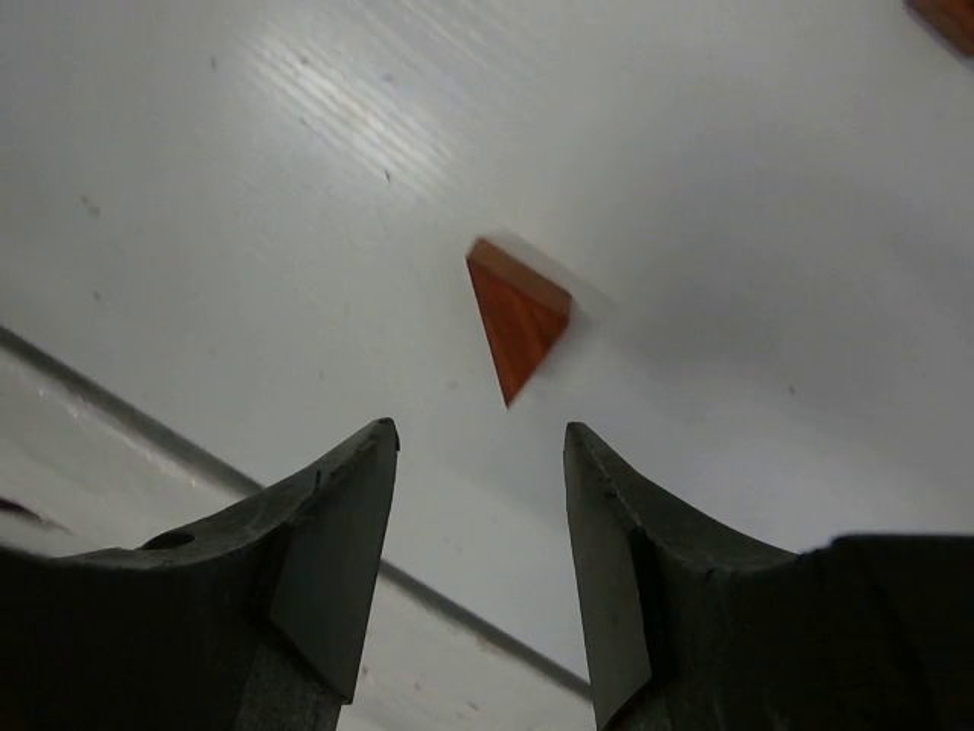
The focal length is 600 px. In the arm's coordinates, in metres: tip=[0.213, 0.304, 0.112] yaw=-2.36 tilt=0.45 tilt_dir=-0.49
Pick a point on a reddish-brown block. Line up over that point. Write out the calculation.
Reddish-brown block: at (525, 311)
Where the gripper would land: (513, 333)
Offset right in the picture ≈ 0.004 m
Offset up in the picture ≈ 0.009 m
Picture right, in the arm's axes = (cos(yaw), sin(yaw)) = (cos(-2.36), sin(-2.36)) = (-0.710, -0.704)
Picture up, in the arm's axes = (-sin(yaw), cos(yaw)) = (0.704, -0.710)
Move = offset right × picture right + offset up × picture up = 0.004 × (-0.710, -0.704) + 0.009 × (0.704, -0.710) = (0.003, -0.009) m
New position = tip + move = (0.213, 0.304) + (0.003, -0.009) = (0.216, 0.295) m
Length of the move = √(0.003² + (-0.009)²) = 0.009 m
Lined up to begin with (within 0.02 m)? 0.009 < 0.02, so yes
